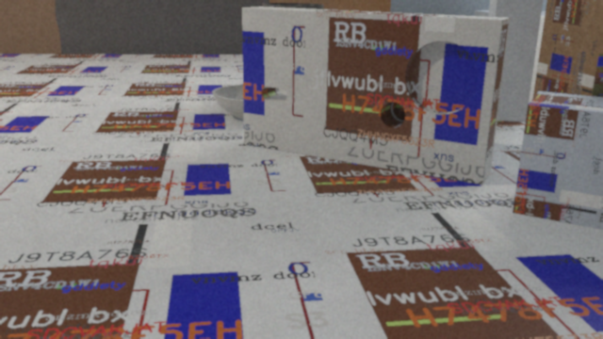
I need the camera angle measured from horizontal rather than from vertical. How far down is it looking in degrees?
18 deg
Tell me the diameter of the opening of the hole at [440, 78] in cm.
5 cm
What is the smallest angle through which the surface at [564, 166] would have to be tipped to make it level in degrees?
90 deg
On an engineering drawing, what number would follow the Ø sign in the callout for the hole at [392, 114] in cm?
2 cm
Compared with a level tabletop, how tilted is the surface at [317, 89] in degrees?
90 deg
